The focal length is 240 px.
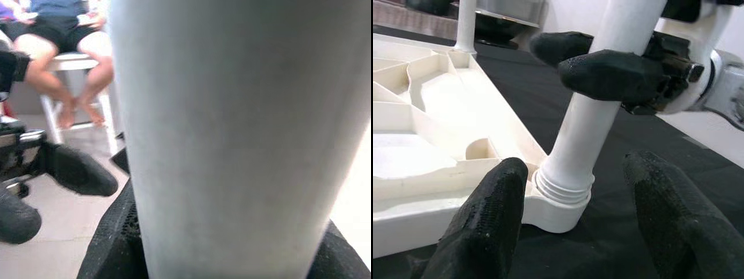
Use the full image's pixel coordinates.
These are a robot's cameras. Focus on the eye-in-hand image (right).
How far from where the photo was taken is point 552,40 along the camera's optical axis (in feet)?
0.56

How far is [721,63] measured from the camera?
190 mm

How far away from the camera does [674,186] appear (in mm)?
69

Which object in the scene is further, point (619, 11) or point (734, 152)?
point (734, 152)

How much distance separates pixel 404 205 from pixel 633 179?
153mm

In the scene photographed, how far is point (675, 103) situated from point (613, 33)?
78mm

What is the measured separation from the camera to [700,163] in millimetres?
490

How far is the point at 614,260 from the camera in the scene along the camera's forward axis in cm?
21.0

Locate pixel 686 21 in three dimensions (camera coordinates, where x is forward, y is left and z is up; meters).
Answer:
(0.172, -0.091, 0.084)

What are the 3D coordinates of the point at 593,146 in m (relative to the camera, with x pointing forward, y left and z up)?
(0.191, -0.025, -0.007)

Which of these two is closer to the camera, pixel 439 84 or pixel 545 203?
pixel 545 203

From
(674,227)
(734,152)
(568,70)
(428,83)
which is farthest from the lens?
(734,152)

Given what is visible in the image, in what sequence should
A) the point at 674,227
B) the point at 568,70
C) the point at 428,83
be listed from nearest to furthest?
the point at 674,227, the point at 568,70, the point at 428,83

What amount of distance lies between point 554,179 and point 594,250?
0.08 meters

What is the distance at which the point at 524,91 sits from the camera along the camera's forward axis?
52.9cm

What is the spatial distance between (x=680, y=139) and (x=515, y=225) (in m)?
0.58

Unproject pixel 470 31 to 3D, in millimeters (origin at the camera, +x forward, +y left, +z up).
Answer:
(529, 209, 239)

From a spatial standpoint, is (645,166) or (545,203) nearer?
(645,166)

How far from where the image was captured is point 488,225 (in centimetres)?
6.1

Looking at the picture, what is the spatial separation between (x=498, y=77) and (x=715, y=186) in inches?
19.94

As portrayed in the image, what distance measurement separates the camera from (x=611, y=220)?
248 millimetres

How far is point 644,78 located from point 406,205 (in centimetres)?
17.4

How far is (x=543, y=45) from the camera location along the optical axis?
0.556 ft
